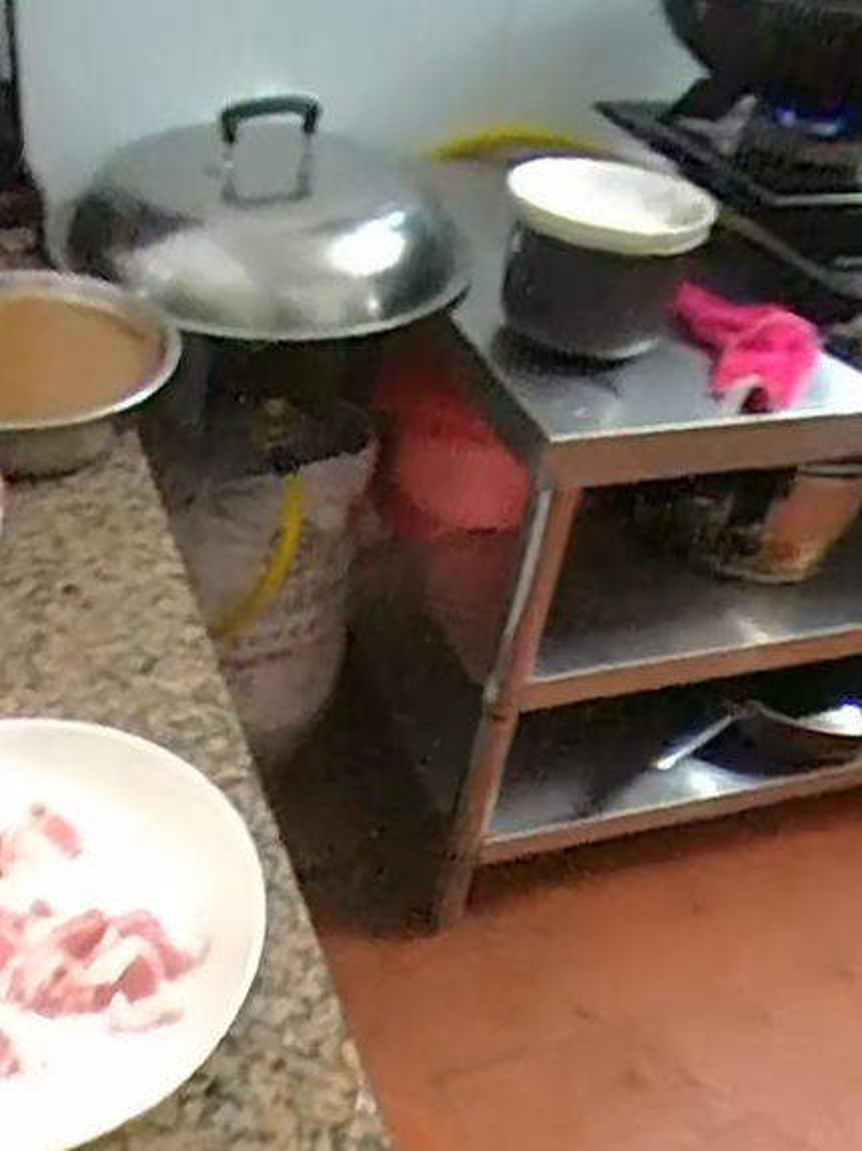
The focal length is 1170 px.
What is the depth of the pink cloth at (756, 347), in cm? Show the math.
Endpoints: (673, 316), (820, 354)
Actual size ≈ 13.8 cm
Size in pixels = √((820 − 673)² + (354 − 316)²) = 152 px
Depth = focal length × actual size ÷ size in pixels = 1170 × 13.8 ÷ 152 = 106.2 cm
